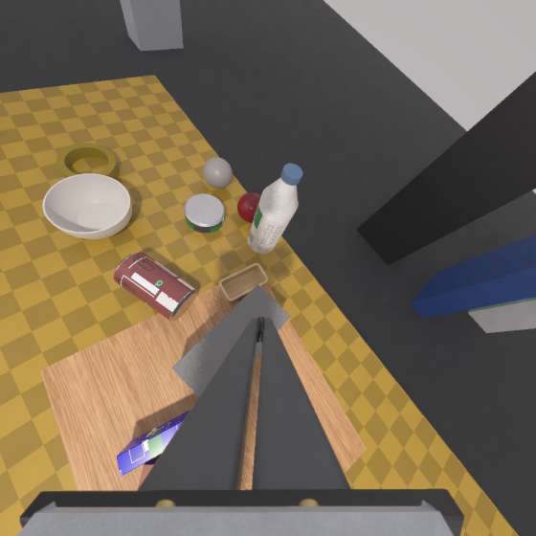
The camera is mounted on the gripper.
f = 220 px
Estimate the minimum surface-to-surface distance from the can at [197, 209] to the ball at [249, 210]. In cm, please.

2.7

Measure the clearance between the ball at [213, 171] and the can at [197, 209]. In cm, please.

3.1

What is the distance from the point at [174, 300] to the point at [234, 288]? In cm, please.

12.4

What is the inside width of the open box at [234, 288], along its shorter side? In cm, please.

3.8

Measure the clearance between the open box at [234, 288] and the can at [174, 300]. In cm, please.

4.3

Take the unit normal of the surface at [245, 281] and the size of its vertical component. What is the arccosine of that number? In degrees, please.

0

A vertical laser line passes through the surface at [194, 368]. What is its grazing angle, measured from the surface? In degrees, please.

90

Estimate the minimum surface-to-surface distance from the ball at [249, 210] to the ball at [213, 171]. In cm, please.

5.1

